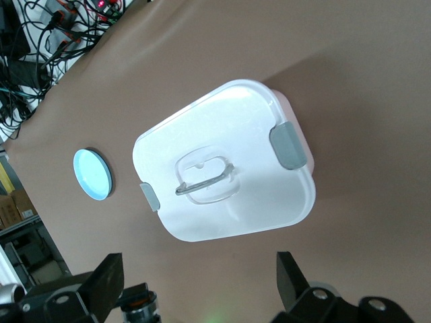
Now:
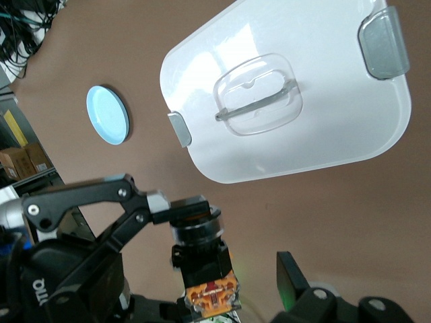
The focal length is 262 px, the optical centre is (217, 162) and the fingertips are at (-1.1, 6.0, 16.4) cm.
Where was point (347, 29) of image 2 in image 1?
[262, 134]
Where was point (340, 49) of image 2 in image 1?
[259, 147]
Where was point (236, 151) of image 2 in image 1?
[196, 216]
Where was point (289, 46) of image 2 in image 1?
[226, 141]
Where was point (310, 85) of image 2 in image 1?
[243, 169]
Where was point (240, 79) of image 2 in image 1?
[193, 161]
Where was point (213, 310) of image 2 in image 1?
out of view
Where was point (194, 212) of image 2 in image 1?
[138, 299]
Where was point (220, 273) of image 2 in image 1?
out of view
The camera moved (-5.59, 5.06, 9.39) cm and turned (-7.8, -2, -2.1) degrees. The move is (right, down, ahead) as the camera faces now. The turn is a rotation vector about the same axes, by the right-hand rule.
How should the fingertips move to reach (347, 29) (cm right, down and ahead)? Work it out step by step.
In image 1: (262, 134)
Lens distortion: small
Corrected for the turn = (262, 134) rotated by (7.8, 2, 2.1) degrees = (274, 99)
Shift in x = 274 - 347 = -73 px
Pixels from centre = 274 - 217 = 57 px
Depth = (focal length * move right - pixels from centre * move ahead) / shift = (262 * (-5.59) - 57 * 9.39) / (-73) = (-1464.58 - 535.23) / (-73) = -1999.81 / (-73) = 27.4 cm
Right of the camera ~ 13.9 cm
Down from the camera ~ -14.2 cm
From the fingertips = (right, down, depth) - fingertips = (13.9, -14.2, 27.4) - (-1.1, 6.0, 16.4) = (15.0, -20.2, 11.0) cm
Between the fingers? no
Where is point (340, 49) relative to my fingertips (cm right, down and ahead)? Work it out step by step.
In image 1: (259, 147)
Lens distortion: small
Corrected for the turn = (259, 147) rotated by (7.8, 2, 2.1) degrees = (270, 112)
Shift in x = 270 - 340 = -70 px
Pixels from centre = 270 - 217 = 53 px
Depth = (focal length * move right - pixels from centre * move ahead) / shift = (262 * (-5.59) - 53 * 9.39) / (-70) = (-1464.58 - 497.67) / (-70) = -1962.25 / (-70) = 28.0 cm
Right of the camera ~ 13.4 cm
Down from the camera ~ -12.3 cm
From the fingertips = (right, down, depth) - fingertips = (13.4, -12.3, 28.0) - (-1.1, 6.0, 16.4) = (14.5, -18.3, 11.6) cm
Between the fingers? no
